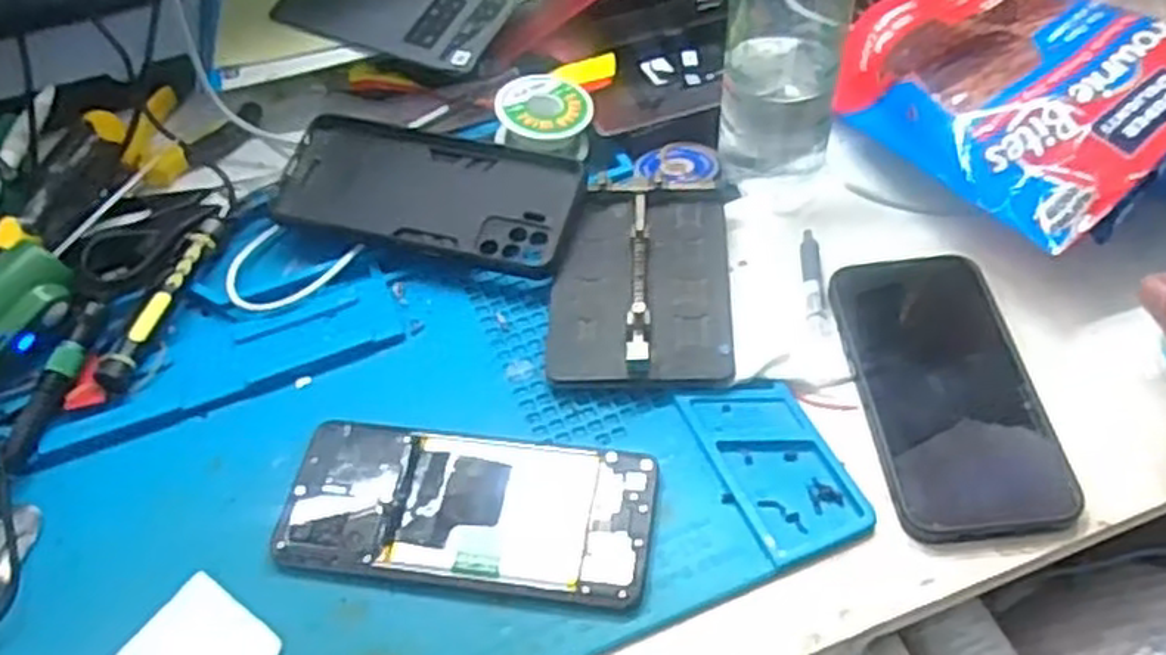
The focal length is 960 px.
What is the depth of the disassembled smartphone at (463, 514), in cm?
40.9
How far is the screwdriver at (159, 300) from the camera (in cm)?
48.9
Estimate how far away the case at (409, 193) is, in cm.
52.3
